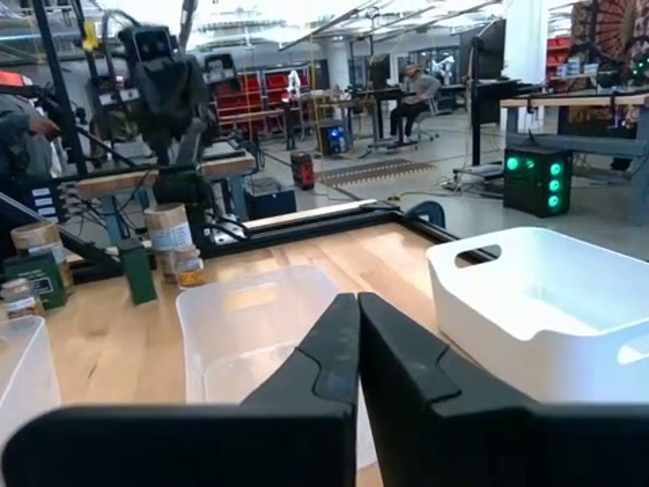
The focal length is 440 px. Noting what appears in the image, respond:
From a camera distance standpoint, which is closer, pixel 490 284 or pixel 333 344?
pixel 333 344

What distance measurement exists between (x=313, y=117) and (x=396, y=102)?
970mm

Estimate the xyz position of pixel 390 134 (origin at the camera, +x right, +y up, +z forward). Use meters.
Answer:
(0.768, 1.283, 5.201)

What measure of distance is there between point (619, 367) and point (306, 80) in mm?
4960

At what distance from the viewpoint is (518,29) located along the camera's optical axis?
11.216ft

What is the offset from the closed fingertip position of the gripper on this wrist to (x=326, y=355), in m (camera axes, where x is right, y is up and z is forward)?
(-0.006, 0.000, -0.037)

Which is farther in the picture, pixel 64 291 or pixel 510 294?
pixel 64 291

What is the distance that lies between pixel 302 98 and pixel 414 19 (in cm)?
153.2

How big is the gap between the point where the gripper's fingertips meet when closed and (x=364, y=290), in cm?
45.5

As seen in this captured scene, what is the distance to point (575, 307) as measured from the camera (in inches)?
17.46

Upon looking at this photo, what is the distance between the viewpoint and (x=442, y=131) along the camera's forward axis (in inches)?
207.07

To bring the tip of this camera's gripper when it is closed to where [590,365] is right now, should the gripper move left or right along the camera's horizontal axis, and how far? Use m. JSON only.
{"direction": "right", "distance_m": 0.169}

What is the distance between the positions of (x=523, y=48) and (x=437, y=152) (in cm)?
158.0

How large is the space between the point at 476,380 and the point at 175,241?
620 mm

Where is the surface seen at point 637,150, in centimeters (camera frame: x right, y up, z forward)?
(197.8, 58.6, 281.9)

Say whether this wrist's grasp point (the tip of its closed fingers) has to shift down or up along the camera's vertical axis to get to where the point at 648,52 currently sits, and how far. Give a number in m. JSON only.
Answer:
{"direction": "up", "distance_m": 1.261}

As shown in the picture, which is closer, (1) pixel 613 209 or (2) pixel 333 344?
(2) pixel 333 344

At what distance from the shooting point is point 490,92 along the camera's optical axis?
148.25 inches

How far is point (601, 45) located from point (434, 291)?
364.3 cm

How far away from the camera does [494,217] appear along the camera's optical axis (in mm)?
3264

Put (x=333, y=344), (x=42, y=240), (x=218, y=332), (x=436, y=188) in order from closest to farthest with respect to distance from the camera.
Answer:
(x=333, y=344) < (x=218, y=332) < (x=42, y=240) < (x=436, y=188)

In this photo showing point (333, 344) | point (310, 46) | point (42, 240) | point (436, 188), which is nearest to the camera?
point (333, 344)

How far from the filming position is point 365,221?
0.823 metres

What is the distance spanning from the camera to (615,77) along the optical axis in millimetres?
3006

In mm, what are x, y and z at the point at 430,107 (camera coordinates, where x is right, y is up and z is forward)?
(1176, 1512, 4916)

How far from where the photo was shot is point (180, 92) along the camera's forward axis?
0.499m

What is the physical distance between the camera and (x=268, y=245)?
2.540ft
